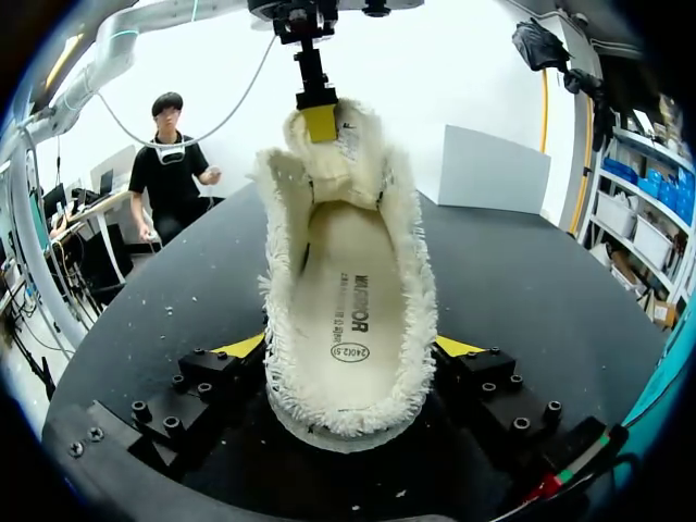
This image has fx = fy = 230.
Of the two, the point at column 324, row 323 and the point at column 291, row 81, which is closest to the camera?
The point at column 324, row 323.
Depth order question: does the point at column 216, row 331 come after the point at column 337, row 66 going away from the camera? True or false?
False.
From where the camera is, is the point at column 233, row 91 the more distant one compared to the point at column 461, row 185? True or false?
True.
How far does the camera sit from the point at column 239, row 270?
0.191 m.
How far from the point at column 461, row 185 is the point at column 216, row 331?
0.397 m.
